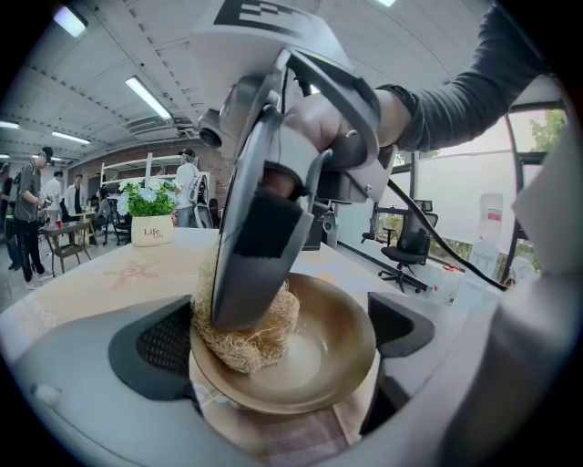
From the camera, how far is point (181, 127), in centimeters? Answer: 222.1
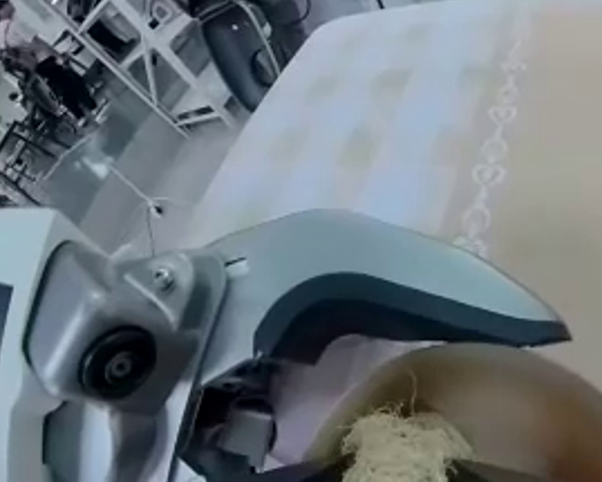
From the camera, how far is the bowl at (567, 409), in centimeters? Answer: 7.0
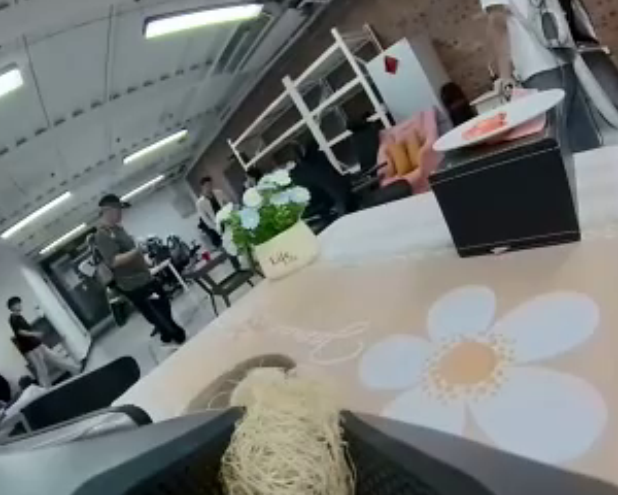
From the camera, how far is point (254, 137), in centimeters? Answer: 468.4
